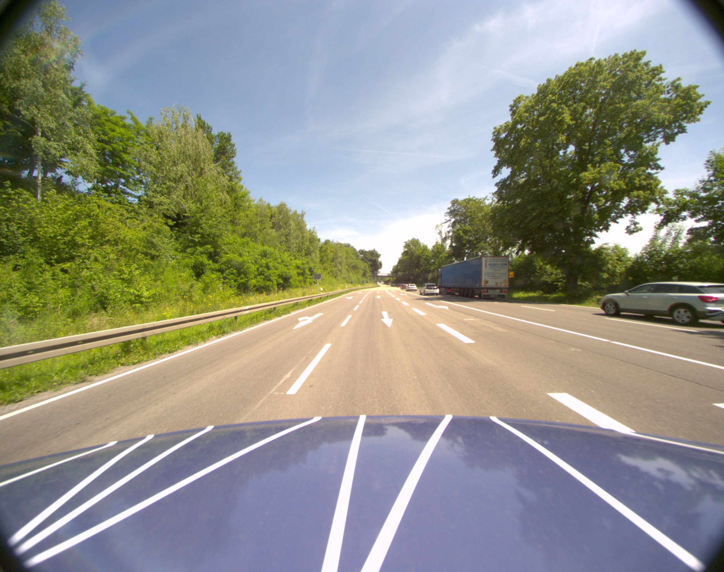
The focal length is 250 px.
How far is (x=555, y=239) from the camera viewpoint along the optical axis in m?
21.3

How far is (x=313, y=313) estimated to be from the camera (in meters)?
15.7

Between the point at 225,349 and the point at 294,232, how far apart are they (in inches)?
1542

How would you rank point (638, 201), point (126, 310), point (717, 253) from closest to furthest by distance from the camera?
point (126, 310)
point (717, 253)
point (638, 201)

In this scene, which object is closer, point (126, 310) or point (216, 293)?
point (126, 310)

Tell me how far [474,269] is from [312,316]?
18.1 metres

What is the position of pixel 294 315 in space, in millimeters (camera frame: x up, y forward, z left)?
(-1544, 14559, 3968)

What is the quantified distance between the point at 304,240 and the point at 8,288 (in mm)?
40577

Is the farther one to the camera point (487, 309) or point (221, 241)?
point (221, 241)

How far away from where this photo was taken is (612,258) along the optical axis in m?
19.1

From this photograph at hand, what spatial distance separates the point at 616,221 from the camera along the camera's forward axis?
1749cm

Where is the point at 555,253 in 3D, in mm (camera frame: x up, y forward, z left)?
(3035, 21717, -16401)

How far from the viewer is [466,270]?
27.7 metres

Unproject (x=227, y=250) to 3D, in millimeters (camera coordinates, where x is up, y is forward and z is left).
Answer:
(2934, 19734, 10567)

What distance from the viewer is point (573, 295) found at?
20.9 metres

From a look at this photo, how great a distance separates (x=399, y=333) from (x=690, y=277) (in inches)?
905

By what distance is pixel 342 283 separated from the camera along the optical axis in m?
72.8

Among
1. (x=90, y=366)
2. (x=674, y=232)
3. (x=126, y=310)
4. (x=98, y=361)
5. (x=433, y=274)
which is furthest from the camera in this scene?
(x=433, y=274)

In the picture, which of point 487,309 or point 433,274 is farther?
point 433,274

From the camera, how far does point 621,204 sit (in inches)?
681

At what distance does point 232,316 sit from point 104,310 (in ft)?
17.5

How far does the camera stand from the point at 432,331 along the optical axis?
347 inches

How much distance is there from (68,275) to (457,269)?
31.2 m
